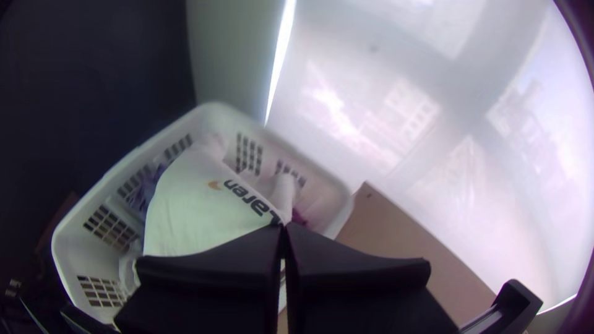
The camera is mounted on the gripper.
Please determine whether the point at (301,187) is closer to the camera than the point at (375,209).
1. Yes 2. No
2.
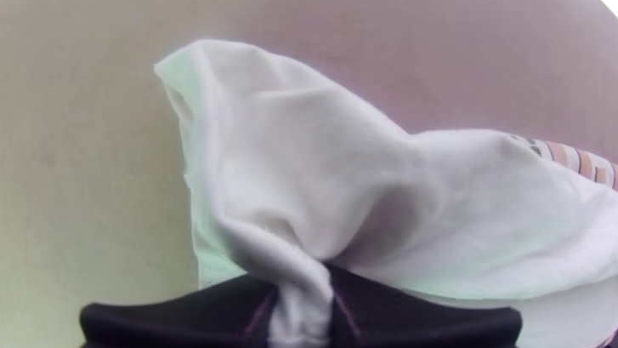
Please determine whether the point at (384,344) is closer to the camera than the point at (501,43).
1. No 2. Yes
2.
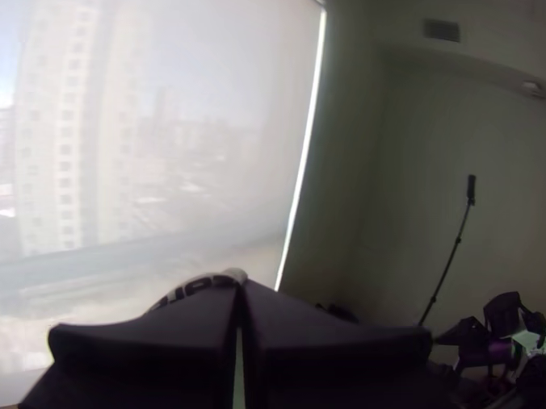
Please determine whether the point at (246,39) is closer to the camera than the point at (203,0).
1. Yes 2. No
2.
